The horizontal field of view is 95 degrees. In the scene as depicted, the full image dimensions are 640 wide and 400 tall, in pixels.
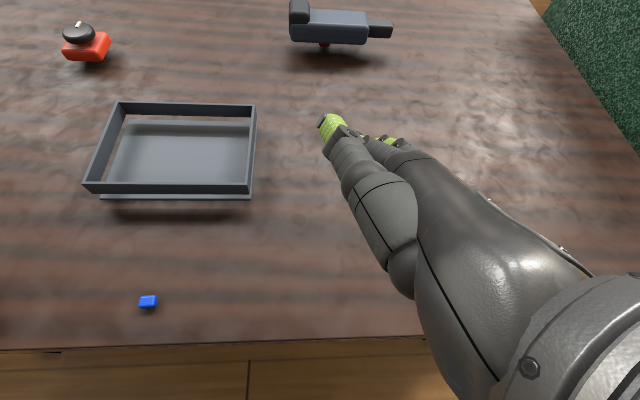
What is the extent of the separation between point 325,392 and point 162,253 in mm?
801

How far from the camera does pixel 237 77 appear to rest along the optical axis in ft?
1.569

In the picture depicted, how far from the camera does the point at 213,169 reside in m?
0.383

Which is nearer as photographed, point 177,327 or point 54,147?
point 177,327

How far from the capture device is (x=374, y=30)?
19.37 inches

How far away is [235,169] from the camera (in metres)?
0.385

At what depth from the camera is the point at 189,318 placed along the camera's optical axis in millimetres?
299

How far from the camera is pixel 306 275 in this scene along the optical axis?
1.080ft

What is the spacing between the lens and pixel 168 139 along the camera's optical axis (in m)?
0.401

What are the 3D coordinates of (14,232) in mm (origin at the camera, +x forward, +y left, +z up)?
(329, 342, -36)

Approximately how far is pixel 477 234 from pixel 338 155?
0.257 ft

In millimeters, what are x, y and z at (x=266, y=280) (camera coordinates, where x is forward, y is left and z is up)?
(323, 59, -88)

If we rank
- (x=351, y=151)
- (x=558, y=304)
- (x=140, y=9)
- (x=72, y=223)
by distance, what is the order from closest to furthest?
1. (x=558, y=304)
2. (x=351, y=151)
3. (x=72, y=223)
4. (x=140, y=9)

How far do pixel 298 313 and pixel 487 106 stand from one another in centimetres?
44.3

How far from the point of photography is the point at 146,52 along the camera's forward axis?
49.2 cm

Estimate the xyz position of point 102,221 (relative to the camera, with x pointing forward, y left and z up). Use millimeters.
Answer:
(343, 253, -25)

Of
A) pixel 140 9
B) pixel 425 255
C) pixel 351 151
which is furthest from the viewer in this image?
pixel 140 9

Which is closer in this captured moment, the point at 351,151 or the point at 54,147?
the point at 351,151

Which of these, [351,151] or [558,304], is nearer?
[558,304]

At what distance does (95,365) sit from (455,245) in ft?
3.899

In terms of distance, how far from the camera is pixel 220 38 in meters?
0.524

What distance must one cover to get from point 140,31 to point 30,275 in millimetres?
430

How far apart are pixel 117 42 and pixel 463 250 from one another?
0.634m
